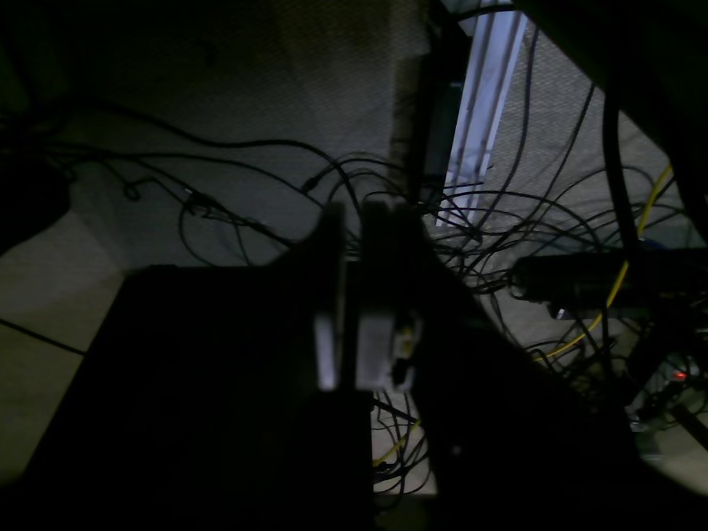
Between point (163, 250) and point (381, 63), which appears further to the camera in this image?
point (163, 250)

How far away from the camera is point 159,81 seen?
62.5 centimetres

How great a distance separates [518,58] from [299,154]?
34.0 cm

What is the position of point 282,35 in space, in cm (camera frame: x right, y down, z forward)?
(-9.5, -30.5, 57.4)

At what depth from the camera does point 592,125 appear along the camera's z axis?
2.193 ft

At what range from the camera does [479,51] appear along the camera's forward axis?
1.792ft

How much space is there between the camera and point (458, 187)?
0.685 meters

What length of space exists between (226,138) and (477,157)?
386 millimetres

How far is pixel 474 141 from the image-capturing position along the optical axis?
0.631m

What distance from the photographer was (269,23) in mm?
565

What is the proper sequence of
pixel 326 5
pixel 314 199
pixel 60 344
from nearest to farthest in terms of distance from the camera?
pixel 326 5 → pixel 314 199 → pixel 60 344

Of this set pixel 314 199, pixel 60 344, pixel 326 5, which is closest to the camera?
pixel 326 5

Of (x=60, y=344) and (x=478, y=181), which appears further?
(x=60, y=344)

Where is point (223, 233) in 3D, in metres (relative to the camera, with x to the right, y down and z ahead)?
(-0.239, -0.060, 0.802)

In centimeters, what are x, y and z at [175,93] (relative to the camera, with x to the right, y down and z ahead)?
(-26.0, -25.0, 63.5)

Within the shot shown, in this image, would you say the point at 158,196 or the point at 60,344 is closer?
the point at 158,196

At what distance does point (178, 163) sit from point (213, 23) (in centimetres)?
23.2

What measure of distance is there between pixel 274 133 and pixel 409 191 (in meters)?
0.232

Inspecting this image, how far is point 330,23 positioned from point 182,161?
1.062 feet

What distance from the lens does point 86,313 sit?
976mm

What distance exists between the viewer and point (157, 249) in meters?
0.839

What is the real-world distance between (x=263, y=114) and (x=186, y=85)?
0.114 m

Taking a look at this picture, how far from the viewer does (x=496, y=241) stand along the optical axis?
812mm
